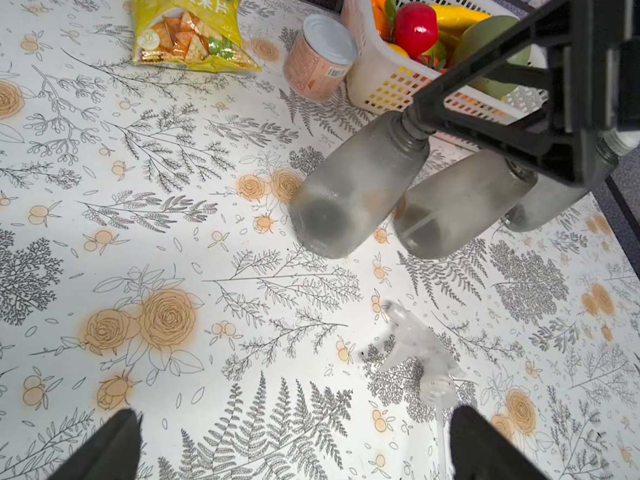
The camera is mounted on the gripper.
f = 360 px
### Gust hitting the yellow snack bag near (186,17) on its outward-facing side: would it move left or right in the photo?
Right

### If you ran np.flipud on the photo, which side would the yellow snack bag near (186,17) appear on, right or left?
Left

